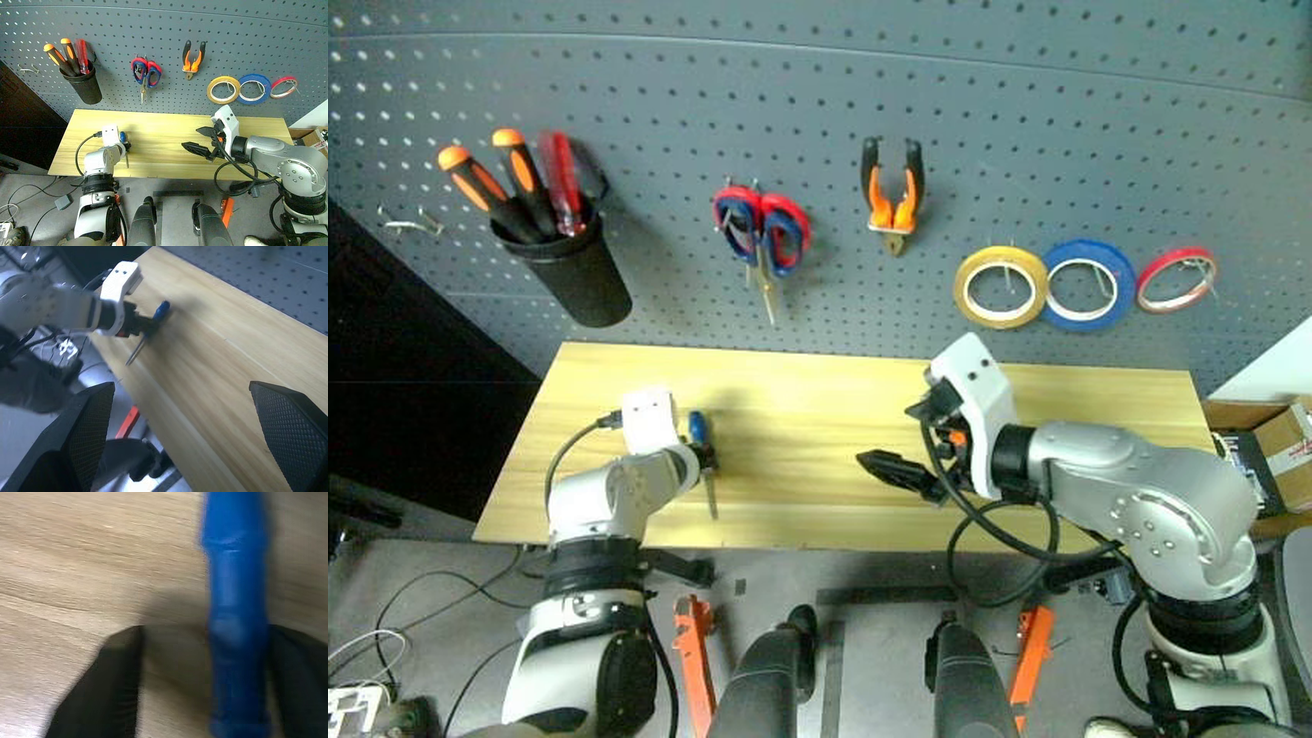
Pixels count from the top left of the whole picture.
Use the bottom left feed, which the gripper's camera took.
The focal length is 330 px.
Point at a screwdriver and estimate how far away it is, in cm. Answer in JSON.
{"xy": [236, 611], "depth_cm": 8.8}
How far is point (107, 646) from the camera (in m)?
0.084
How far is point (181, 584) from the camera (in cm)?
10.0
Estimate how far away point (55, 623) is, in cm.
10.3
